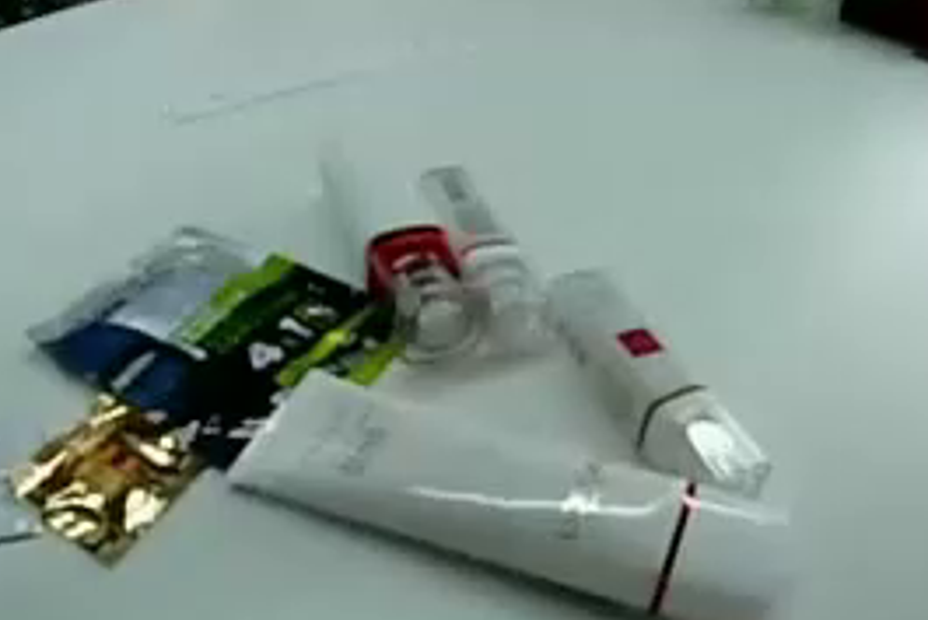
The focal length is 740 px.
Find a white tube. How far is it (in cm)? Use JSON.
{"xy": [642, 541], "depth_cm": 21.2}
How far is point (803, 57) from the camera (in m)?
0.699
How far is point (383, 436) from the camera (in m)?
0.261
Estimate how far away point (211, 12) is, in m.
0.792
